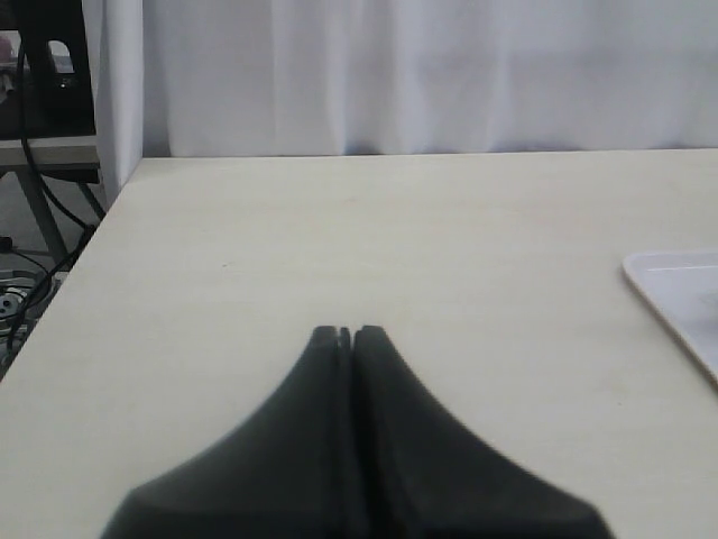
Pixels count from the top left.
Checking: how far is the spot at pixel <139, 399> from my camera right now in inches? 14.5
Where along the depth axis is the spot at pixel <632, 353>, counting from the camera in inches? 16.0
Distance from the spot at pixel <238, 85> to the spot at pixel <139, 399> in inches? 15.7
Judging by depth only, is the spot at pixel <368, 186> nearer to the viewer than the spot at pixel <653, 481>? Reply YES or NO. NO.
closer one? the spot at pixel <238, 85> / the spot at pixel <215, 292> spot at pixel <215, 292>
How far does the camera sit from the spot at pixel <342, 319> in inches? 17.2
